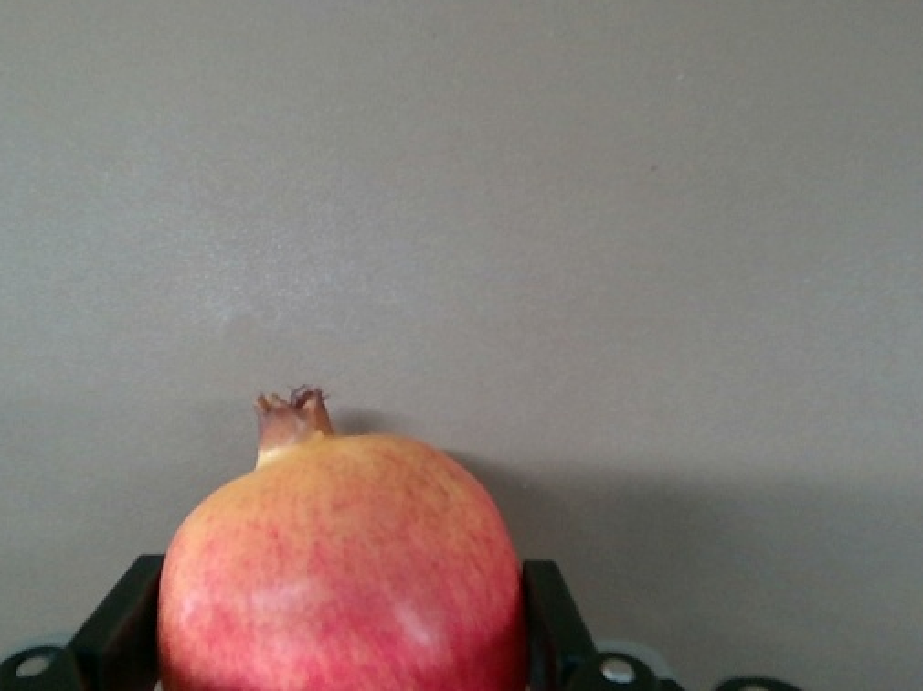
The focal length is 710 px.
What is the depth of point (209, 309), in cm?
19.5
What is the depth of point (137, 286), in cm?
19.7
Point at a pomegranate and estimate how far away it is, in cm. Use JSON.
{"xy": [344, 613], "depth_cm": 11.2}
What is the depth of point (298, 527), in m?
0.121
